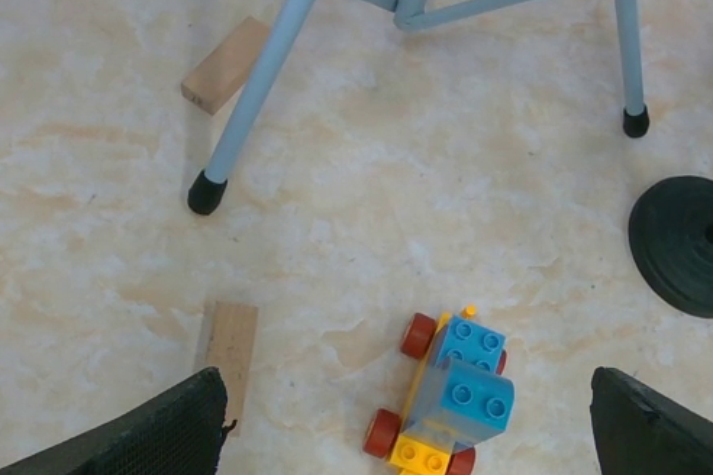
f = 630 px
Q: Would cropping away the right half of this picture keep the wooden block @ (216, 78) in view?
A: yes
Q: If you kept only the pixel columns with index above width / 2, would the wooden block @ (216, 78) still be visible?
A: no
